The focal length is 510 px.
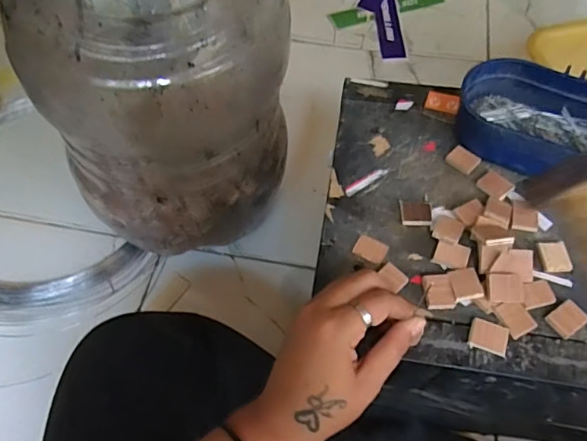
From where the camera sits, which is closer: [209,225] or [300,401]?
[300,401]

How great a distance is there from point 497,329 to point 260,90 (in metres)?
0.266

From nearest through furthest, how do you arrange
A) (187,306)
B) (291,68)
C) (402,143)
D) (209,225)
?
(402,143), (209,225), (187,306), (291,68)

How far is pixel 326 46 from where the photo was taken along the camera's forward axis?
82.2 cm

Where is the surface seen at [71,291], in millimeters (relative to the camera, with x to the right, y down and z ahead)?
(-255, 82, 581)

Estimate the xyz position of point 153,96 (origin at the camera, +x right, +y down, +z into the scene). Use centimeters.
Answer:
(-10.4, -9.2, 37.6)

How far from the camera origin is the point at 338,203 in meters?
0.421

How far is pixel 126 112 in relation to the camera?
38.4cm

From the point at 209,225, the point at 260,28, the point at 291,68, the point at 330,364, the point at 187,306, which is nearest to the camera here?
the point at 330,364

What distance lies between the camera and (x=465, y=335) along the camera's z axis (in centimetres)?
35.8

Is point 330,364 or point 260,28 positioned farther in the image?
point 260,28

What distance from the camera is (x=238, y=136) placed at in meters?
0.455

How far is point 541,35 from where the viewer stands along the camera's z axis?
0.628 metres

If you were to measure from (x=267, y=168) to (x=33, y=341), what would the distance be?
1.054 feet

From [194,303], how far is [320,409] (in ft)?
1.082

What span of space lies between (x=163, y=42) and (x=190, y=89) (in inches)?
1.51

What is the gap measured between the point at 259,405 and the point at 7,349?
378 millimetres

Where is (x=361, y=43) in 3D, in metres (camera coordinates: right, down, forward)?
(0.109, -0.287, 0.825)

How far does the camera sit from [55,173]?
0.740 meters

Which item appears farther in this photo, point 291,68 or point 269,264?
point 291,68

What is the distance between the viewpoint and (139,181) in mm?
470

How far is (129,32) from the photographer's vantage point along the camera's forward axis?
1.150ft

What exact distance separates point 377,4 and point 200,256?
1.789ft
